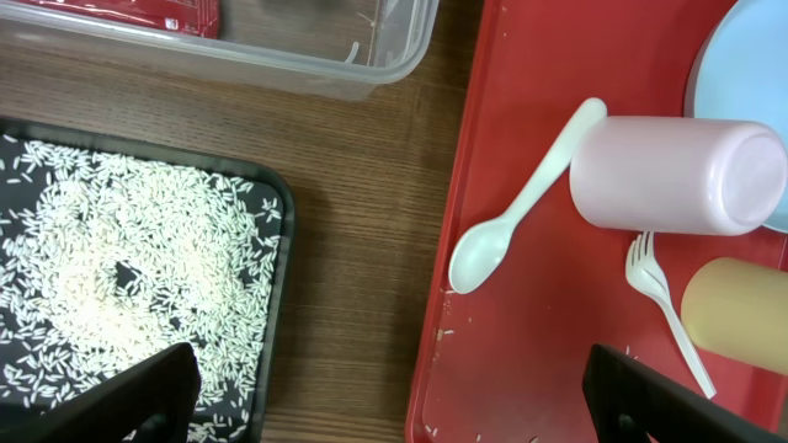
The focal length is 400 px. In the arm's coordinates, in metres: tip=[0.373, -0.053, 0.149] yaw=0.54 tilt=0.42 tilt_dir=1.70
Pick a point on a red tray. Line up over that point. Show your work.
Red tray: pixel (568, 51)
Where the gripper would land: (348, 257)
Error right in the image ≈ 0.146 m
Error up in the image ≈ 0.138 m
Image right, in the arm's axes = (cos(yaw), sin(yaw)) = (cos(0.54), sin(0.54)) = (0.858, 0.514)
Image up, in the arm's axes = (-sin(yaw), cos(yaw)) = (-0.514, 0.858)
Move = error right * image right + error up * image up = 0.146 * (0.858, 0.514) + 0.138 * (-0.514, 0.858) = (0.054, 0.193) m
Target = tip + move = (0.373, -0.053) + (0.054, 0.193) = (0.427, 0.140) m
Length of the move = sqrt(0.054^2 + 0.193^2) = 0.200 m
Lined up before moving (within 0.02 m)? 0.200 >= 0.02, so no
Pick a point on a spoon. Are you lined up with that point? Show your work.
Spoon: pixel (483, 245)
Where the gripper would land: (348, 257)
Error right in the image ≈ 0.086 m
Error up in the image ≈ 0.008 m
Image right, in the arm's axes = (cos(yaw), sin(yaw)) = (cos(0.54), sin(0.54)) = (0.858, 0.514)
Image up, in the arm's axes = (-sin(yaw), cos(yaw)) = (-0.514, 0.858)
Move = error right * image right + error up * image up = 0.086 * (0.858, 0.514) + 0.008 * (-0.514, 0.858) = (0.070, 0.051) m
Target = tip + move = (0.373, -0.053) + (0.070, 0.051) = (0.443, -0.002) m
Length of the move = sqrt(0.070^2 + 0.051^2) = 0.087 m
Lined up (within 0.02 m)? 0.087 >= 0.02, so no
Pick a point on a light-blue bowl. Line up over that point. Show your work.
Light-blue bowl: pixel (736, 91)
Where the gripper would land: (348, 257)
Error right in the image ≈ 0.284 m
Error up in the image ≈ 0.119 m
Image right, in the arm's axes = (cos(yaw), sin(yaw)) = (cos(0.54), sin(0.54)) = (0.858, 0.514)
Image up, in the arm's axes = (-sin(yaw), cos(yaw)) = (-0.514, 0.858)
Move = error right * image right + error up * image up = 0.284 * (0.858, 0.514) + 0.119 * (-0.514, 0.858) = (0.183, 0.248) m
Target = tip + move = (0.373, -0.053) + (0.183, 0.248) = (0.556, 0.195) m
Length of the move = sqrt(0.183^2 + 0.248^2) = 0.308 m
Lined up before moving (within 0.02 m)? 0.308 >= 0.02, so no
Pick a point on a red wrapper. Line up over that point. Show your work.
Red wrapper: pixel (198, 20)
Where the gripper would land: (348, 257)
Error right in the image ≈ -0.085 m
Error up in the image ≈ 0.137 m
Image right, in the arm's axes = (cos(yaw), sin(yaw)) = (cos(0.54), sin(0.54)) = (0.858, 0.514)
Image up, in the arm's axes = (-sin(yaw), cos(yaw)) = (-0.514, 0.858)
Move = error right * image right + error up * image up = -0.085 * (0.858, 0.514) + 0.137 * (-0.514, 0.858) = (-0.143, 0.074) m
Target = tip + move = (0.373, -0.053) + (-0.143, 0.074) = (0.230, 0.021) m
Length of the move = sqrt((-0.143)^2 + 0.074^2) = 0.161 m
Lined up before moving (within 0.02 m)? 0.161 >= 0.02, so no
